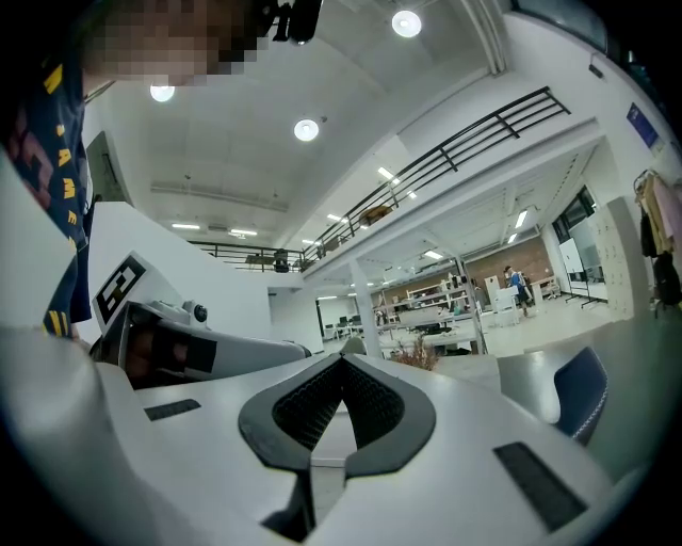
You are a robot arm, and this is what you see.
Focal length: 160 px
Operator: From where this photo was taken, how far away is the spot at pixel [478, 221]? Report lengths in meters. Just the number.
Robot: 3.16
Operator: What is the depth separation between the spot at pixel [476, 352] and the spot at pixel [369, 155], the farther of the two? Report lengths in meters. Just the number.
Robot: 1.64
Operator: Depth of the spot at pixel [415, 215] from the viewer? Report lengths in meters. Just the number.
Robot: 2.61
Operator: How do the spot at pixel [334, 149] and the spot at pixel [292, 198] compare, which is closer to the camera?
Robot: spot at pixel [334, 149]
Operator: the depth at the spot at pixel [216, 202]? Report lengths in meters. Just the number.
Robot: 4.77
